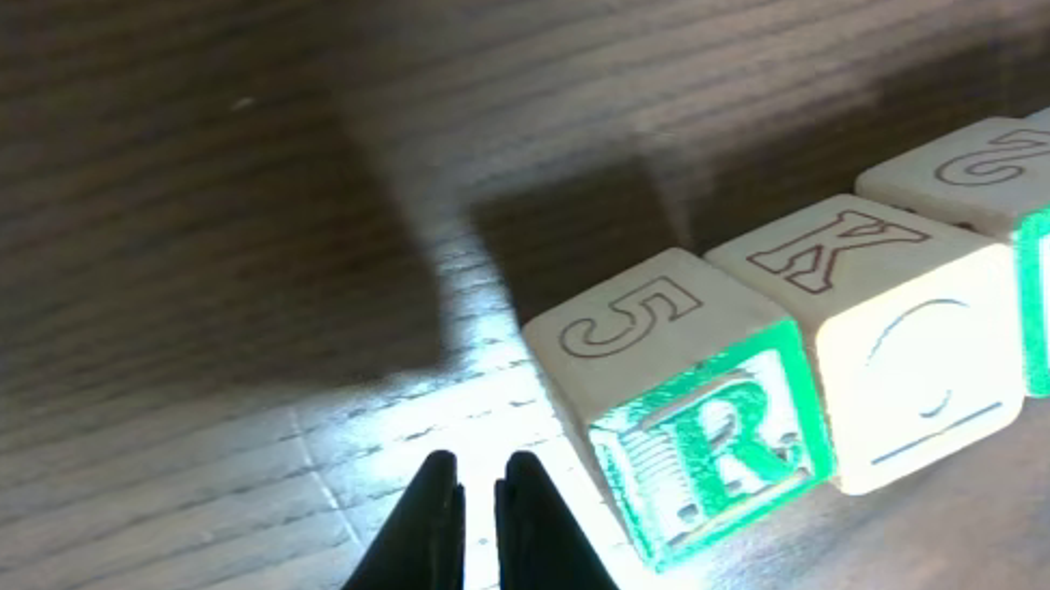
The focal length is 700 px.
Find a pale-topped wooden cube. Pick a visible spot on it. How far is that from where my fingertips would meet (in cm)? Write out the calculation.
Where the fingertips would meet: at (467, 492), depth ≈ 9.5 cm
Pale-topped wooden cube: at (893, 285), depth ≈ 8.9 cm
Forward = object depth − fingertip depth = 8.9 − 9.5 = -0.6 cm
Right of the fingertips ≈ 5.5 cm
Down from the fingertips ≈ -2.8 cm
Straight-line distance = √(forward² + right² + down²) = √((-0.6)² + 5.5² + (-2.8)²) = 6.2 cm
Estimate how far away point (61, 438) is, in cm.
10.2
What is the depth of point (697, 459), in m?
0.089
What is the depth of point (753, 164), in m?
0.113
